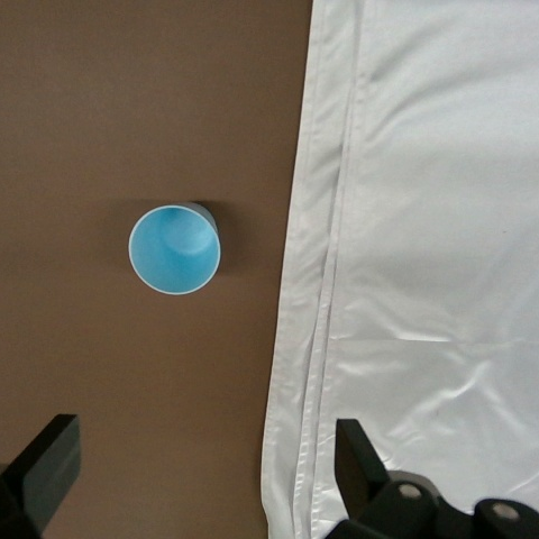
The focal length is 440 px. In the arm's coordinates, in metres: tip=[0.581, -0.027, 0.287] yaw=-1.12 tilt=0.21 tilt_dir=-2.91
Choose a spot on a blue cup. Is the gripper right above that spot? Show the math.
Blue cup: pixel (173, 247)
Spot straight below the gripper: (238, 254)
Error right in the image ≈ -0.065 m
Error up in the image ≈ 0.007 m
Image right, in the arm's axes = (cos(yaw), sin(yaw)) = (cos(-1.12), sin(-1.12)) = (0.436, -0.900)
Image up, in the arm's axes = (-sin(yaw), cos(yaw)) = (0.900, 0.436)
Move = error right × image right + error up × image up = -0.065 × (0.436, -0.900) + 0.007 × (0.900, 0.436) = (-0.022, 0.062) m
Target = tip + move = (0.581, -0.027) + (-0.022, 0.062) = (0.559, 0.035) m
Length of the move = √((-0.022)² + 0.062²) = 0.066 m
Lined up (within 0.02 m)? 0.066 ≥ 0.02, so no
